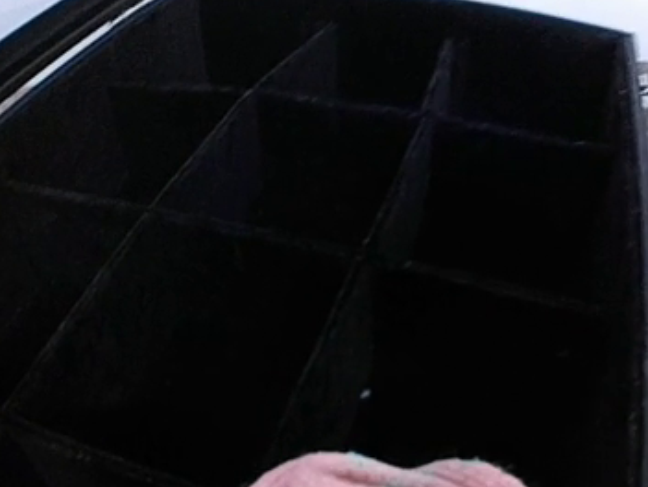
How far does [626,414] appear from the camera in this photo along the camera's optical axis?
0.386ft

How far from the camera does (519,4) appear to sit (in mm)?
432

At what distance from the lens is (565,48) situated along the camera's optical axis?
255mm

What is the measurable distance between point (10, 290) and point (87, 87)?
0.301 ft

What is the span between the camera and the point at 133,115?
269mm

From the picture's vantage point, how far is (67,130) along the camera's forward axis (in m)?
0.254

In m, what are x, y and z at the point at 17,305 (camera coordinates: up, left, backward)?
(-0.021, 0.124, -0.236)

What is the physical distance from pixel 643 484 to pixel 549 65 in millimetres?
208

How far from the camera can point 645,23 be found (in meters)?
0.438

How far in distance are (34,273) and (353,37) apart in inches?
7.01

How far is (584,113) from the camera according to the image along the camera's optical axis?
10.48 inches

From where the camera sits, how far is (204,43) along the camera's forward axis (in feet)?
1.060

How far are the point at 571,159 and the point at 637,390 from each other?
0.109m

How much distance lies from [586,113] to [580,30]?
39mm

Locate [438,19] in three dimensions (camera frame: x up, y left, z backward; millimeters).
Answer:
(102, -49, -273)

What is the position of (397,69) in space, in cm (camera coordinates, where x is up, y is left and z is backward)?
(8.3, -3.3, -29.3)

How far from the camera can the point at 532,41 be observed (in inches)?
10.22

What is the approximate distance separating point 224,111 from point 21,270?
0.102m
